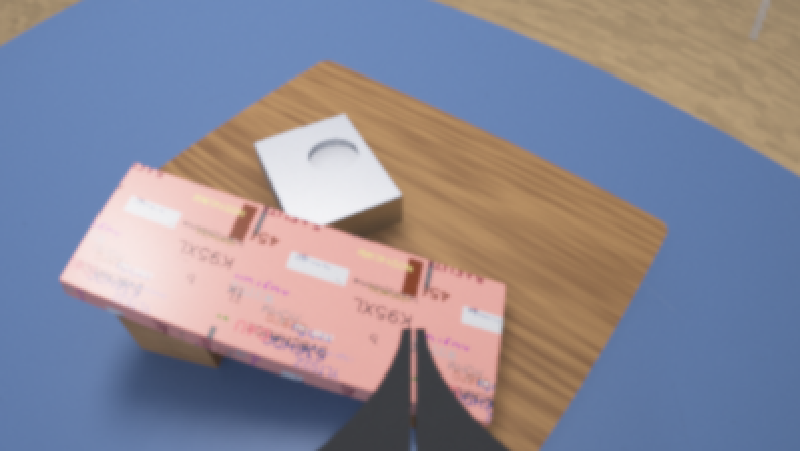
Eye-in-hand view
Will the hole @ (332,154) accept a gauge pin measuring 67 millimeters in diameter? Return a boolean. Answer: false
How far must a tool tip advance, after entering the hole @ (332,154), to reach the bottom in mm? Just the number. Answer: 6
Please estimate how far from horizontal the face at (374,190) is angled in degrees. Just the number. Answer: 0
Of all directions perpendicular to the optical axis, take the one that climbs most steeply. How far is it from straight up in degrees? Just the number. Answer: 49
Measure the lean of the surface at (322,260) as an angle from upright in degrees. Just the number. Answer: 74
